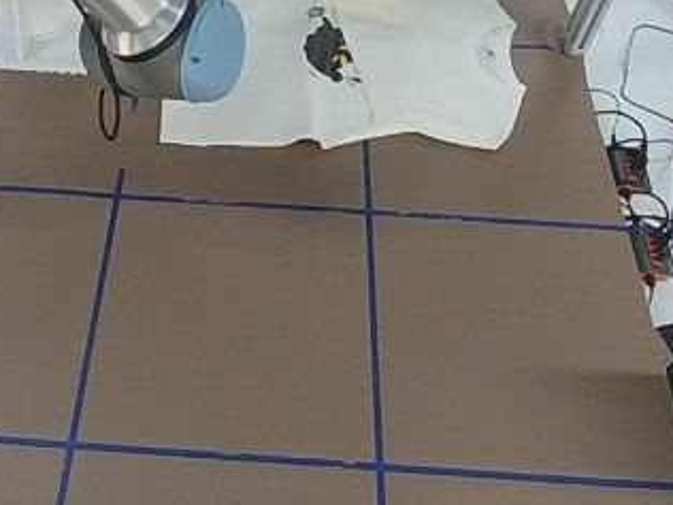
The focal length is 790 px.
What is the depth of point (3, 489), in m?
0.987
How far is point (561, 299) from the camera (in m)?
1.148
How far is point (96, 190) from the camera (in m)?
1.259
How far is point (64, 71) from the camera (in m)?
1.396
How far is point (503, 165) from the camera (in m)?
1.295
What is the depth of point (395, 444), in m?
1.024
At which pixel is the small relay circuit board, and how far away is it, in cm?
(629, 165), 137.3 cm
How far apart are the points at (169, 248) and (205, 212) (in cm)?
8.7
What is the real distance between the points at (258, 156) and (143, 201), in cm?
20.7
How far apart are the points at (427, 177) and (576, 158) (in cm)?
25.7
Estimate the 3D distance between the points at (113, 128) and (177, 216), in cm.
23.0
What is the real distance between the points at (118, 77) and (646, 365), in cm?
81.4
